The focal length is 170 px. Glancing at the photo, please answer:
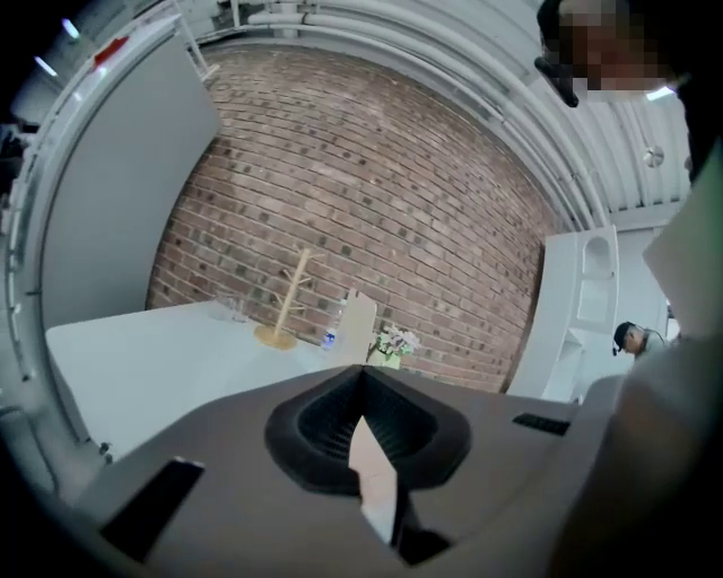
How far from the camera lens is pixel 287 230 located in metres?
0.64

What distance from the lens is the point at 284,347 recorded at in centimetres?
52.0

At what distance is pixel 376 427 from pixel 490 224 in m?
1.15

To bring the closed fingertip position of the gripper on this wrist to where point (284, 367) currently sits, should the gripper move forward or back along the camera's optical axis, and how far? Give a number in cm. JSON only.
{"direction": "forward", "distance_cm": 31.0}

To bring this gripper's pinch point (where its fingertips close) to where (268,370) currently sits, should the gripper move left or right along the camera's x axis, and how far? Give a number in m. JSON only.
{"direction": "left", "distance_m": 0.241}

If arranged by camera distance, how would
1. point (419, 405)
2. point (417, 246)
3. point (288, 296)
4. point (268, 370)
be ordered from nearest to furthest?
point (419, 405)
point (268, 370)
point (288, 296)
point (417, 246)

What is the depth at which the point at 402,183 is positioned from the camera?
2.369 ft

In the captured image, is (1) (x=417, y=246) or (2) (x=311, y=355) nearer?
(2) (x=311, y=355)

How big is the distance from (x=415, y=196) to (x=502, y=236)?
636 mm

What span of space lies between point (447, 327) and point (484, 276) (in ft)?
1.20

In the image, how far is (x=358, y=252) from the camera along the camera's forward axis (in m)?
0.69

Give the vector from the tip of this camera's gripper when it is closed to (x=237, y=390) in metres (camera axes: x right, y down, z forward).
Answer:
(-0.252, 0.156, 0.153)

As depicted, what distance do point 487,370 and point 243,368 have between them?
1242mm

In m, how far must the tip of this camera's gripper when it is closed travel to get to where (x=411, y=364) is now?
0.76

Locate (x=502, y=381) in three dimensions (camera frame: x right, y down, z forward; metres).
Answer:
(0.989, 0.678, 0.901)

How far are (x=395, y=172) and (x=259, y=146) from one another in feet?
2.15

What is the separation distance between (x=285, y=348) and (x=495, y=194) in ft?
4.57

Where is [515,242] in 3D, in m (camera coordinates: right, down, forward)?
(1.024, -0.282, 0.886)

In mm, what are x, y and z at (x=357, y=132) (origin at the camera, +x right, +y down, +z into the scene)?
(-17, -746, 673)

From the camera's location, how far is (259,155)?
1.939ft

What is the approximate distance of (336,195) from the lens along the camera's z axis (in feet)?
2.19

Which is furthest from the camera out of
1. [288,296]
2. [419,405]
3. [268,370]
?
[288,296]

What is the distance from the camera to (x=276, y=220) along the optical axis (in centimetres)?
62.4

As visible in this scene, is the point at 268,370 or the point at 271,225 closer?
the point at 268,370

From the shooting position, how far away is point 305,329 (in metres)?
0.66

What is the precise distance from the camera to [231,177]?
1.876ft

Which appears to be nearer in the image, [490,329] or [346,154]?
[346,154]
